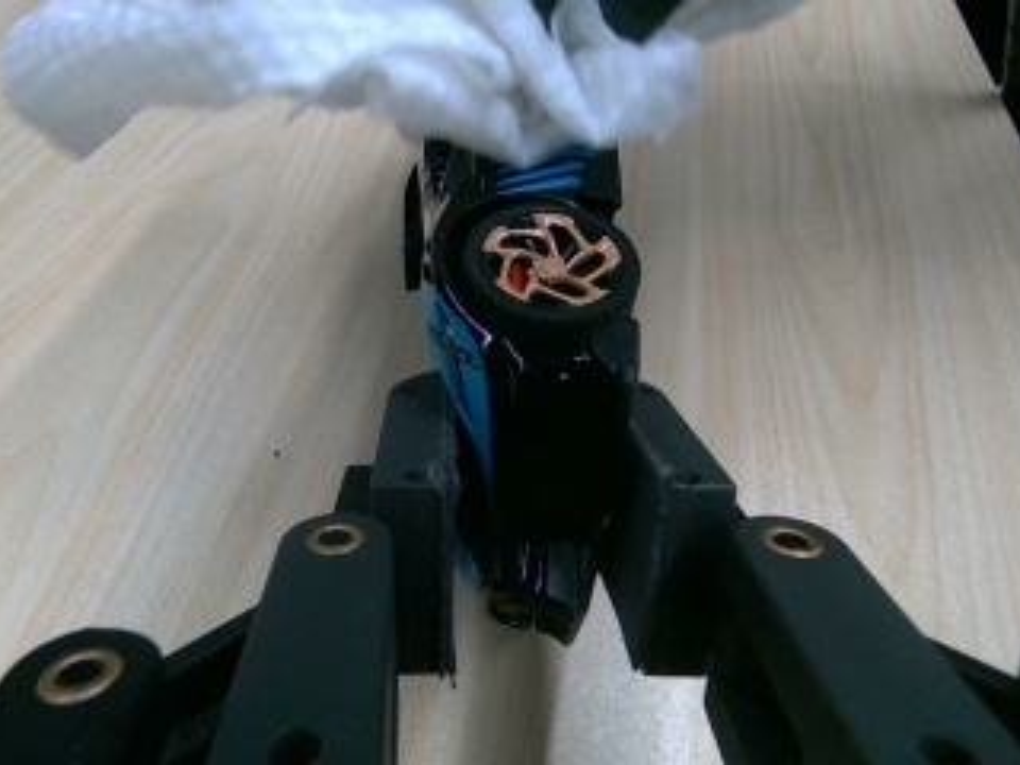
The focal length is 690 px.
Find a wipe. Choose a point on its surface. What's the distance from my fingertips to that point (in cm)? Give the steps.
Where the fingertips would meet: at (517, 428), depth ~ 11.4 cm
Wipe: at (517, 87), depth ~ 8.4 cm
Ahead = object depth - fingertip depth = 8.4 - 11.4 = -3.0 cm
Right of the fingertips ~ -0.2 cm
Down from the fingertips ~ -4.3 cm
Straight-line distance = sqrt(ahead**2 + right**2 + down**2) = sqrt((-3.0)**2 + (-0.2)**2 + (-4.3)**2) = 5.2 cm
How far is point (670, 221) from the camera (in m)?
0.19
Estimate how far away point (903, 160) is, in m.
0.22
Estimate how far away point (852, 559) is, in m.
0.07
